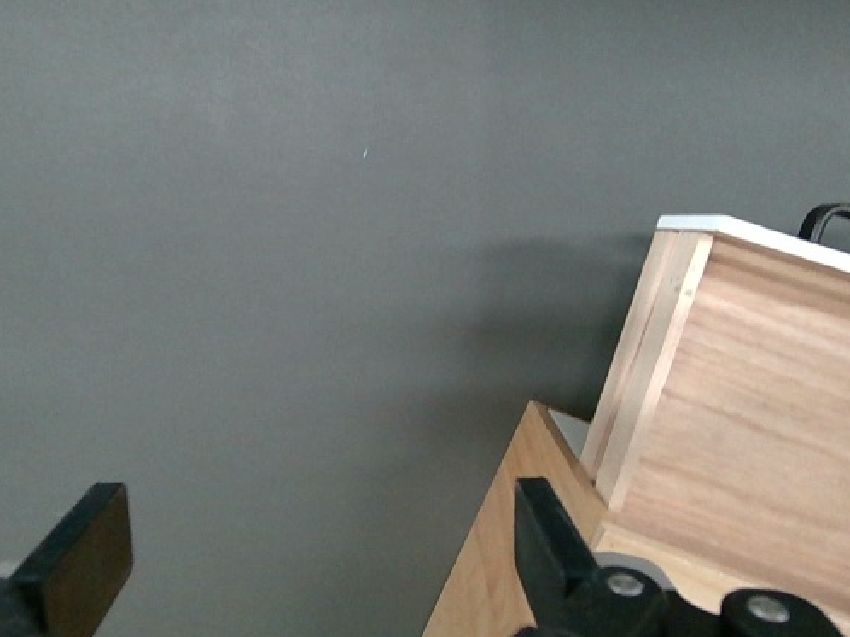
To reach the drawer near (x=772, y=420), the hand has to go right.
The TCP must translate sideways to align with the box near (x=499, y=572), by 4.3 inches right.
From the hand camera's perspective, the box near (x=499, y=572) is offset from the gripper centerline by 7.6 inches down.
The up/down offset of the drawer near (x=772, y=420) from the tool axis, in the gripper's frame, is 2.5 inches down.
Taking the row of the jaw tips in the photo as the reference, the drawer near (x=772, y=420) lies above it.
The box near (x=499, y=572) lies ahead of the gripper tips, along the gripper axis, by 12.5 inches.
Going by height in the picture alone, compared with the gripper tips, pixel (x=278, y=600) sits lower.
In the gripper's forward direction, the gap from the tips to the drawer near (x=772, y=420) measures 11.0 inches.
